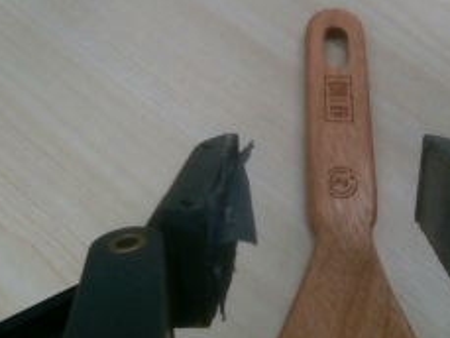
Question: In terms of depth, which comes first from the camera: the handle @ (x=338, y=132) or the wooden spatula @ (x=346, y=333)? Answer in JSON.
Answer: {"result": "wooden spatula"}

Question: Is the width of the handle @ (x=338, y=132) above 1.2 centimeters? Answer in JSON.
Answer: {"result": true}

